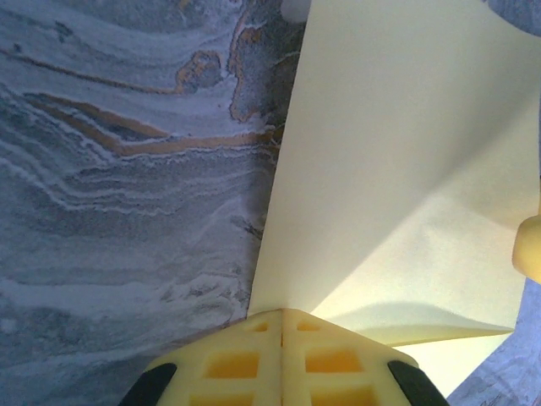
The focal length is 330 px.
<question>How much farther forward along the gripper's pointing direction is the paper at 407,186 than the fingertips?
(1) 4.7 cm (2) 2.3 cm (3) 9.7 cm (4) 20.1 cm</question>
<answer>2</answer>
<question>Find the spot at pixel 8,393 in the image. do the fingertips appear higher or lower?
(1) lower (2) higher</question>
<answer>2</answer>
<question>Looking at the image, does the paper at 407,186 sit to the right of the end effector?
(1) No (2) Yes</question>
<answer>2</answer>
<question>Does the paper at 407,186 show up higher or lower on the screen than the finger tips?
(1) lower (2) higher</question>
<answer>2</answer>
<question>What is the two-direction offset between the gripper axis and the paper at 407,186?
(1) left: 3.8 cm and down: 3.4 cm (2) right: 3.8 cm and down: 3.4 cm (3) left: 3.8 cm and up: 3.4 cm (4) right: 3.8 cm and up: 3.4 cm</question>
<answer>4</answer>
